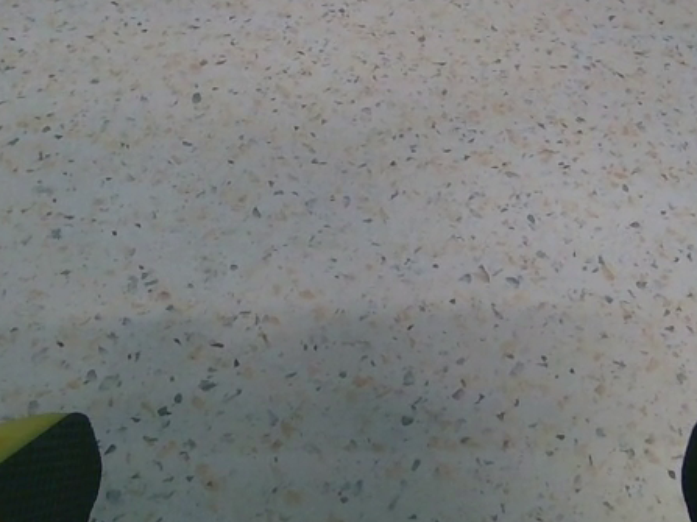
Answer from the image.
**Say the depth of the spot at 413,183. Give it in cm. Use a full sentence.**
From where the picture was taken, the spot at 413,183 is about 20.5 centimetres away.

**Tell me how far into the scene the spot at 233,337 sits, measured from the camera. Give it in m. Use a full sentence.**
The spot at 233,337 sits 0.172 metres from the camera.

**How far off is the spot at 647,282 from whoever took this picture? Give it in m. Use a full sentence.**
Measured from the camera, the spot at 647,282 is 0.187 metres away.

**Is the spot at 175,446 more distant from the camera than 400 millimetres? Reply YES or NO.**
NO.

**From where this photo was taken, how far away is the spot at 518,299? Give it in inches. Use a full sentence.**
The z-distance from the camera to the spot at 518,299 is 7.2 inches.

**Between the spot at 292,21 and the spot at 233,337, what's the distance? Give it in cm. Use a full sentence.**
The spot at 292,21 and the spot at 233,337 are 14.5 centimetres apart.

